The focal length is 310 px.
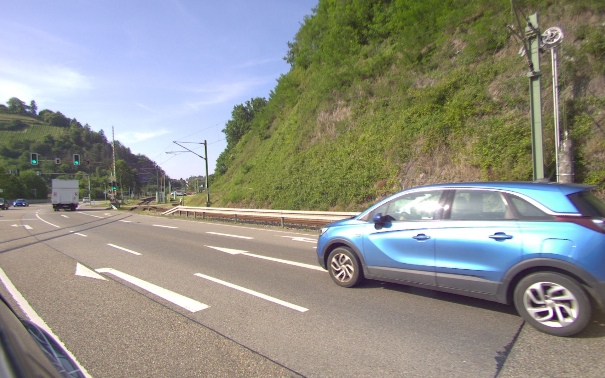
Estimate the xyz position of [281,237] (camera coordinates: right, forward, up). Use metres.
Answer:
(-0.57, 11.25, -1.74)

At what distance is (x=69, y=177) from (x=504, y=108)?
2738 inches

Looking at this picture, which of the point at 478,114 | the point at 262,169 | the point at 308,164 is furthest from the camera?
the point at 262,169

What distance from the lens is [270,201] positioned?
2545cm

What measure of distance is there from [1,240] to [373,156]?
1902 cm

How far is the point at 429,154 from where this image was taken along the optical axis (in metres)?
16.5

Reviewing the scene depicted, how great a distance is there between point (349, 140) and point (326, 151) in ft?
7.30

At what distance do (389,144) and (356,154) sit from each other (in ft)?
8.88

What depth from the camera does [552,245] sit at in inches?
122

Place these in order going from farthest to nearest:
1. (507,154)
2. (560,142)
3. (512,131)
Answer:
1. (512,131)
2. (507,154)
3. (560,142)

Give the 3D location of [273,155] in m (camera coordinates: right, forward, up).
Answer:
(-2.78, 36.63, 3.73)

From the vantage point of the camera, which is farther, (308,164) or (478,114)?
(308,164)

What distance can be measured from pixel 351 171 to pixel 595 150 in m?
11.7

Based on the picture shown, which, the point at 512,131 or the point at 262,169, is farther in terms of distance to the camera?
the point at 262,169

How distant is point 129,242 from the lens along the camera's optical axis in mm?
10908

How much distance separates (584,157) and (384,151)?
9.69 metres

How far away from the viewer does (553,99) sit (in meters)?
11.2

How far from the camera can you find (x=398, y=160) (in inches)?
703

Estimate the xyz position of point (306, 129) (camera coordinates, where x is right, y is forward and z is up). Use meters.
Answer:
(0.90, 31.74, 5.72)

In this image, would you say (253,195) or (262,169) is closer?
(253,195)

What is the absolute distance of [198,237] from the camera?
11.9 meters

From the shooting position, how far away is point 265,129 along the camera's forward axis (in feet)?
160

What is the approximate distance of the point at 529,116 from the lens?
1396 cm
